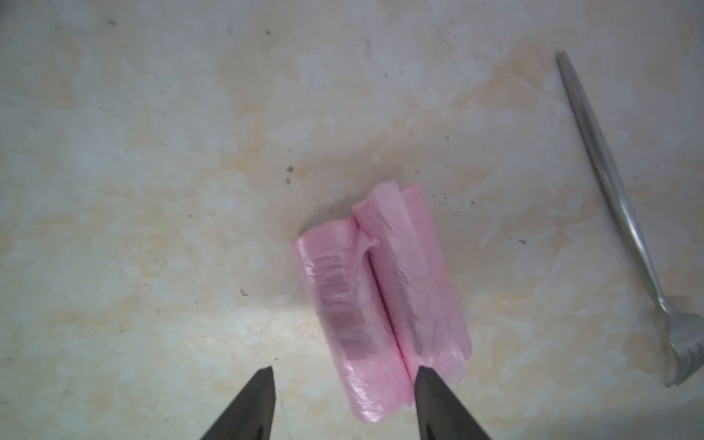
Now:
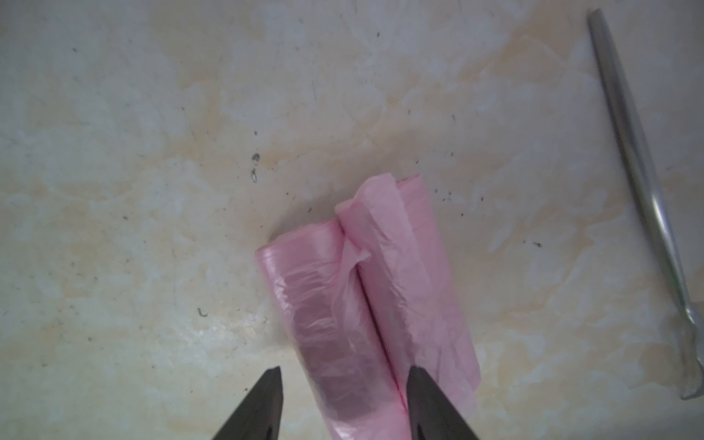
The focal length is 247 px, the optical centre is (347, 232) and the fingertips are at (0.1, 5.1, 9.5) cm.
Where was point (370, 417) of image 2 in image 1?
[378, 374]
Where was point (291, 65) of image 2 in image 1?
[319, 99]
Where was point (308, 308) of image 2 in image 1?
[331, 284]
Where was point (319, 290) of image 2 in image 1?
[339, 270]
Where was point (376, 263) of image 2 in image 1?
[384, 249]
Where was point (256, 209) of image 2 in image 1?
[289, 210]
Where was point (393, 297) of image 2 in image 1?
[397, 276]
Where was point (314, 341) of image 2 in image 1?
[335, 311]
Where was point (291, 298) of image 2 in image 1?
[318, 276]
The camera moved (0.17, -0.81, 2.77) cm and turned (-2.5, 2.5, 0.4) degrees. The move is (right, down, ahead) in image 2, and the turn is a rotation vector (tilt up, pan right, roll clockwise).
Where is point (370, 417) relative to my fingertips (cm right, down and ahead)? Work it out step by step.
In image 1: (378, 374)
Lens distortion: small
Corrected for the turn = (378, 374) rotated by (2.5, -2.5, -0.4) degrees = (367, 359)
Parallax in y = 359 - 417 = -58 px
Pixels from centre = 359 - 232 = 127 px
Depth = (focal length * move down - pixels from centre * move ahead) / parallax = (247 * (-0.81) - 127 * 2.77) / (-58) = (-200.07 - 351.79) / (-58) = -551.86 / (-58) = 9.5 cm
Right of the camera: about 0.9 cm
Down from the camera: about 6.6 cm
From the fingertips = (right, down, depth) - fingertips = (0.9, 6.6, 9.5) - (0.1, 5.1, 9.5) = (0.8, 1.5, 0.0) cm
Would the fingertips close on that exact spot? maybe
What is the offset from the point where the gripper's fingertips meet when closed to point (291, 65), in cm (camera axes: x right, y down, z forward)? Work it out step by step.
In image 1: (319, 99)
Lens distortion: small
Corrected for the turn = (319, 99) rotated by (2.5, -2.5, -0.4) degrees = (306, 84)
Parallax in y = 84 - 65 = 19 px
Pixels from centre = 84 - 232 = -148 px
Depth = (focal length * move down - pixels from centre * move ahead) / parallax = (247 * (-0.81) - (-148) * 2.77) / 19 = (-200.07 - (-409.96)) / 19 = 209.89 / 19 = 11.0 cm
Right of the camera: about -2.5 cm
Down from the camera: about -6.9 cm
From the fingertips = (right, down, depth) - fingertips = (-2.5, -6.9, 11.0) - (0.1, 5.1, 9.5) = (-2.6, -12.0, 1.5) cm
Would the fingertips close on that exact spot? no
